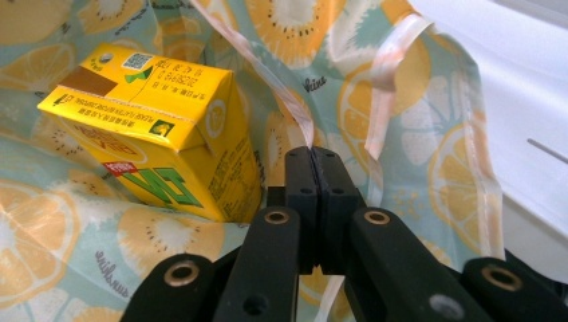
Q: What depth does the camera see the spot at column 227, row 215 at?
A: 0.137 m or so.
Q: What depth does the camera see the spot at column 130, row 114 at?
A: 0.101 m or so.
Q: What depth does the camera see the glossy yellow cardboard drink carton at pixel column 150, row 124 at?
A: 0.098 m or so.
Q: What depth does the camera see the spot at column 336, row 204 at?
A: 0.078 m or so.
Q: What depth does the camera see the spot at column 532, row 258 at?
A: 0.125 m or so.
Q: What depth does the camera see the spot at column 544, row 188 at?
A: 0.152 m or so.
